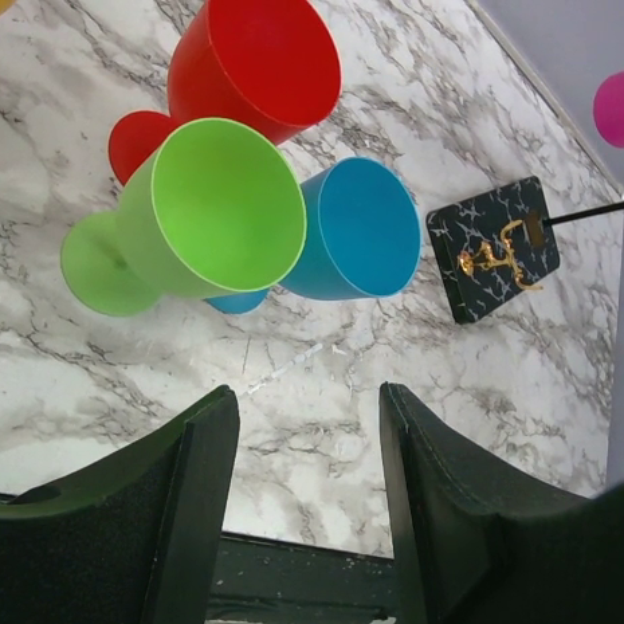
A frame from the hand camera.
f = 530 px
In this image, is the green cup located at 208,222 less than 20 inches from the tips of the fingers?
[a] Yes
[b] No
a
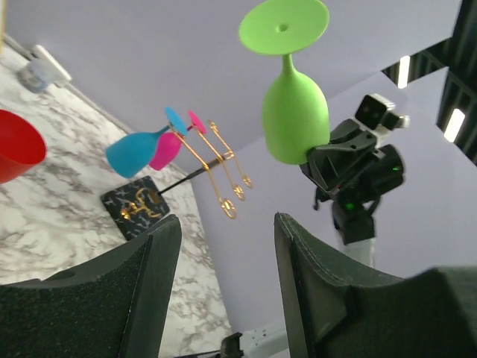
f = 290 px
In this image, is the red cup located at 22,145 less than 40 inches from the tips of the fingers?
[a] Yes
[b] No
a
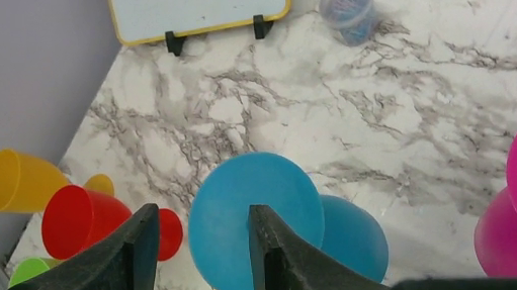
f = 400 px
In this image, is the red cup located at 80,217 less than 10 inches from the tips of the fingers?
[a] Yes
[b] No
b
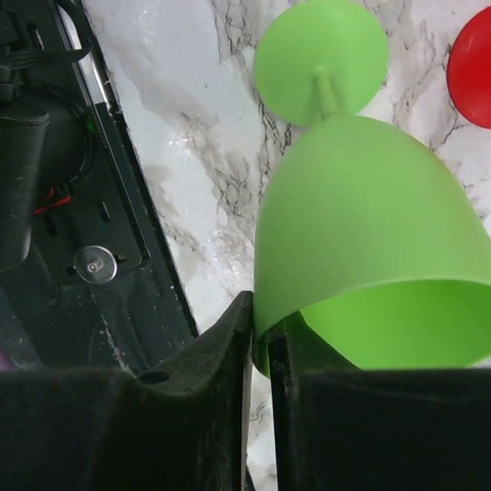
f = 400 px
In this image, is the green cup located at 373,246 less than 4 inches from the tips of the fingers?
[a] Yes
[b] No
a
